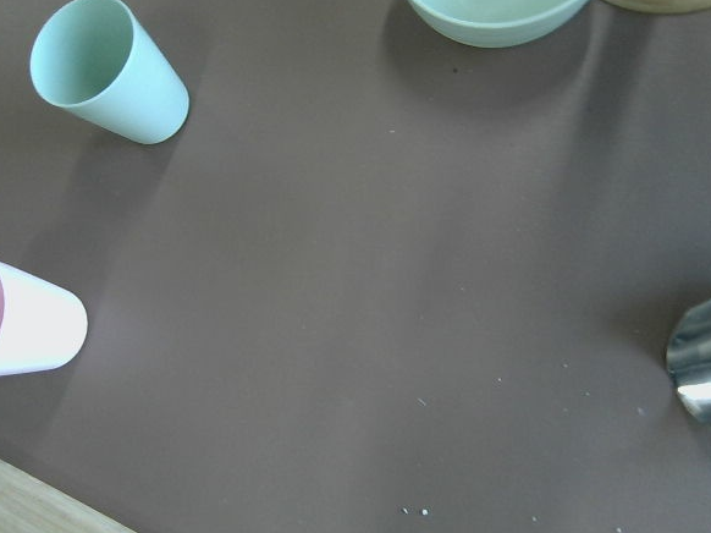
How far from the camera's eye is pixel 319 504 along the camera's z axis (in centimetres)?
33.9

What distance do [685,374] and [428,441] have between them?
0.473 ft

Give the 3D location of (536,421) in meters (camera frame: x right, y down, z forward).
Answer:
(0.102, 0.087, 0.320)

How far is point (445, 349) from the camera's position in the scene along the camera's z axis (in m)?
0.340

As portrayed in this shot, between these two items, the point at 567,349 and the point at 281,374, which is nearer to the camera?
the point at 567,349

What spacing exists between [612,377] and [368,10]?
291mm

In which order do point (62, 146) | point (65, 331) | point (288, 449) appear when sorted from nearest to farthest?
point (288, 449)
point (65, 331)
point (62, 146)

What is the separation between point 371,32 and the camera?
1.300ft

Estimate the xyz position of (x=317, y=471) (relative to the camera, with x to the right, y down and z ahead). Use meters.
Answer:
(-0.023, 0.124, 0.344)

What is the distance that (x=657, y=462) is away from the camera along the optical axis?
11.87 inches

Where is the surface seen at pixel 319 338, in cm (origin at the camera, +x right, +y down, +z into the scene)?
(-2.3, 4.5, 36.0)

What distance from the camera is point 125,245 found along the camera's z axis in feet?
1.342

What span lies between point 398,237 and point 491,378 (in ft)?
0.338

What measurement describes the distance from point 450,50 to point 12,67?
0.365 m

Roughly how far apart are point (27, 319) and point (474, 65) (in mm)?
323

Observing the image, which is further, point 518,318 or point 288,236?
point 288,236

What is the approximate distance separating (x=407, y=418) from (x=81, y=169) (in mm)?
308

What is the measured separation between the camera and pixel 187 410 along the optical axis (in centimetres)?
37.2

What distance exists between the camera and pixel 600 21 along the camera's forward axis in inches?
14.10

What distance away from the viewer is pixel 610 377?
0.315 metres

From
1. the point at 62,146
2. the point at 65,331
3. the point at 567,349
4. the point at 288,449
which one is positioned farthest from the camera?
the point at 62,146

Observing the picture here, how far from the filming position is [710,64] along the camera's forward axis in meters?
0.336
